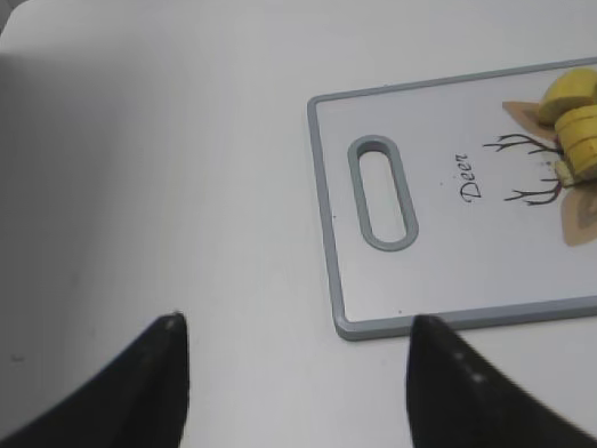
How much more distant from the viewpoint is pixel column 104, row 111 than the board @ column 466, row 238? Reply in plain English.
=> The depth gap between the board @ column 466, row 238 and the farther pixel column 104, row 111 is 12.5 cm.
Camera distance of pixel column 575, row 378? Reply in plain English.
=> The camera depth at pixel column 575, row 378 is 33.2 cm.
Pixel column 194, row 69 and pixel column 551, row 295: distance? Reply in plain English.
=> Straight-line distance, pixel column 194, row 69 to pixel column 551, row 295: 36.9 cm.
What distance separates pixel column 194, row 69 from the camera? Reply in plain English.
=> In this image, the depth of pixel column 194, row 69 is roughly 53.8 cm.
